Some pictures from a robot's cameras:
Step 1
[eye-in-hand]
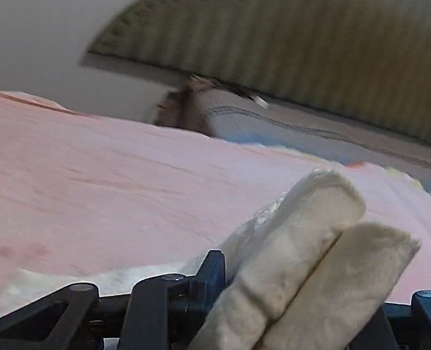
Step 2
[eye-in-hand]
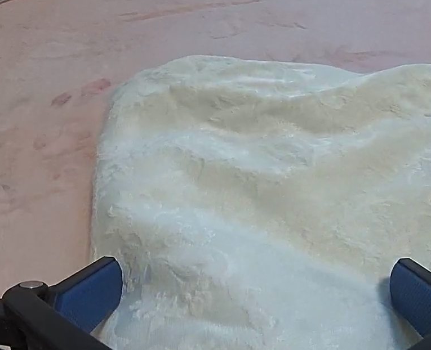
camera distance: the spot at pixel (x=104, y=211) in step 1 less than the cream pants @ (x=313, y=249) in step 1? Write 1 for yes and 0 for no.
0

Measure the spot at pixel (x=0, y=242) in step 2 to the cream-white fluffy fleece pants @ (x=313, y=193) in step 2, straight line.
roughly 158 mm

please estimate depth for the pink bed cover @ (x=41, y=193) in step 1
The camera is 470 mm from the pink bed cover @ (x=41, y=193) in step 1.

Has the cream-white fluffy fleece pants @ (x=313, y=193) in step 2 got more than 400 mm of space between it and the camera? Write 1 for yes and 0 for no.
0

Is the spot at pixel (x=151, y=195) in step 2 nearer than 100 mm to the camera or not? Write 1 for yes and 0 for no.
0

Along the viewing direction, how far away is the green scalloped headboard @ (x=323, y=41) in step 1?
1515 mm or so.

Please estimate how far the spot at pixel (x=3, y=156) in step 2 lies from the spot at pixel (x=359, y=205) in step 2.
That's roughly 222 mm.

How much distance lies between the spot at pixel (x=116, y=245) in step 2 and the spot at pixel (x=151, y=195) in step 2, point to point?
About 26 mm apart.

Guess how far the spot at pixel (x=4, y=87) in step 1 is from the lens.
The depth is 1403 mm.

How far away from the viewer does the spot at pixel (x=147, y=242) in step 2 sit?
Depth: 161 mm.

